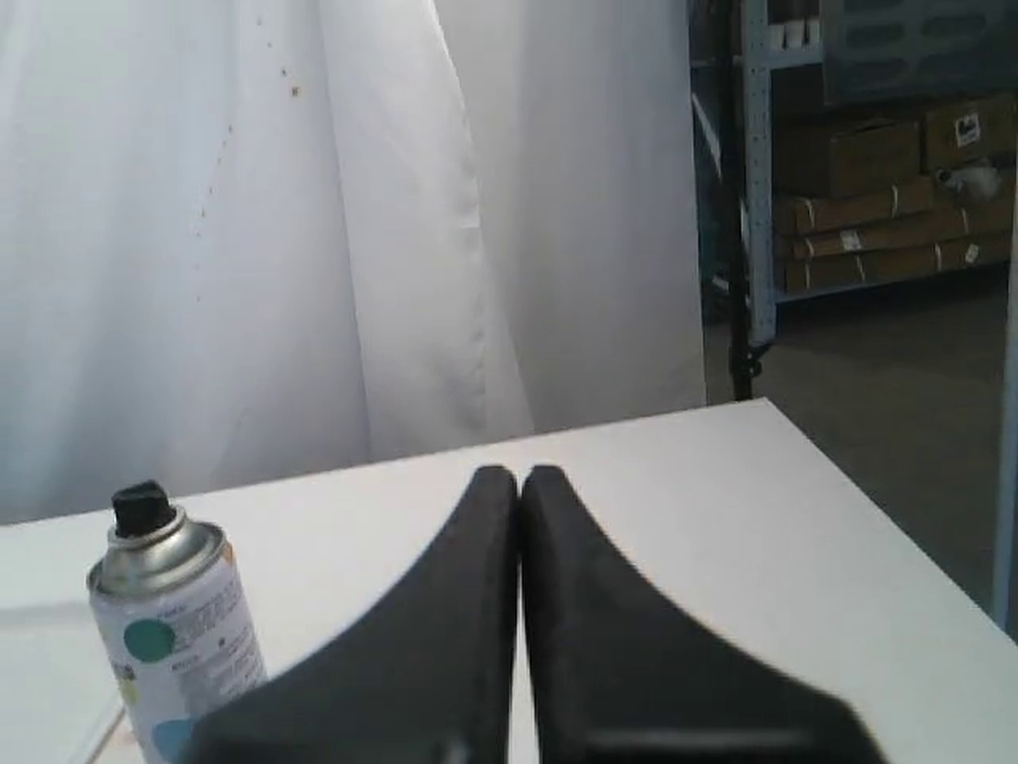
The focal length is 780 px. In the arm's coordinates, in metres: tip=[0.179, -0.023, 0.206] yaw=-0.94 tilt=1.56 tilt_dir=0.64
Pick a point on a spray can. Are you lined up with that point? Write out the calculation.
Spray can: at (167, 640)
Where the gripper would land if it went straight down: below the picture
Offset right in the picture ≈ -0.162 m
Offset up in the picture ≈ 0.169 m
Picture right, in the arm's axes = (cos(yaw), sin(yaw)) = (cos(-0.94), sin(-0.94)) = (0.590, -0.808)
Picture up, in the arm's axes = (-sin(yaw), cos(yaw)) = (0.808, 0.590)
Move = offset right × picture right + offset up × picture up = -0.162 × (0.590, -0.808) + 0.169 × (0.808, 0.590) = (0.041, 0.231) m
New position = tip + move = (0.179, -0.023) + (0.041, 0.231) = (0.220, 0.208) m
Length of the move = √(0.041² + 0.231²) = 0.235 m
Lined up (within 0.02 m)? 0.235 ≥ 0.02, so no
